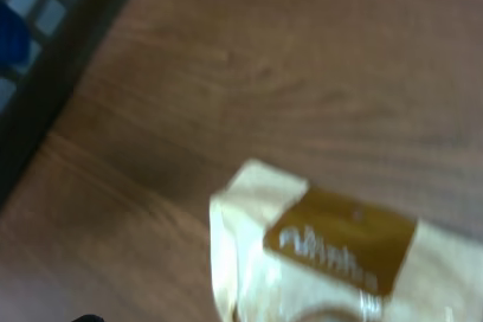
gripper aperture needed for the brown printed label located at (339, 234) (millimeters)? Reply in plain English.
The width across the brown printed label located at (339, 234) works out to 69 millimeters.

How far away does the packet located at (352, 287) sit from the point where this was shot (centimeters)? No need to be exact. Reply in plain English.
The estimated depth of the packet located at (352, 287) from the camera is 19 centimeters.

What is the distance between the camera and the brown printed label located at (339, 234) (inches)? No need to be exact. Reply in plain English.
The distance between the lens and the brown printed label located at (339, 234) is 8 inches.

